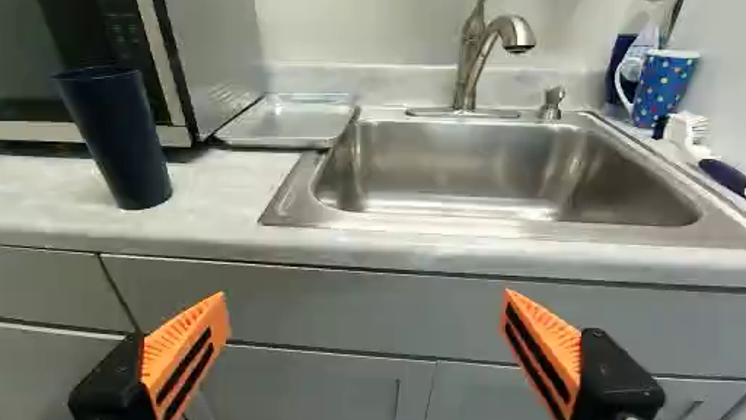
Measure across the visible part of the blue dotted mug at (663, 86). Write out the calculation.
True span ≈ 8.7 cm
Opposite edges: (642, 73), (681, 98)
Span in the image = sqrt((681 - 642)^2 + (98 - 73)^2) = 46 px
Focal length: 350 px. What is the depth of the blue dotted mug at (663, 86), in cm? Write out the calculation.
Distance from the camera = focal length * true span / span in the image = 350 * 8.7 / 46 = 66.2 cm
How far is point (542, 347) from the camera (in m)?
0.138
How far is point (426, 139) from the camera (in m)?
0.795
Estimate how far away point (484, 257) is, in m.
0.391
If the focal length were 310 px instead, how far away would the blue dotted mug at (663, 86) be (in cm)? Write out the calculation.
Distance from the camera = focal length * true span / span in the image = 310 * 8.7 / 46 = 58.6 cm
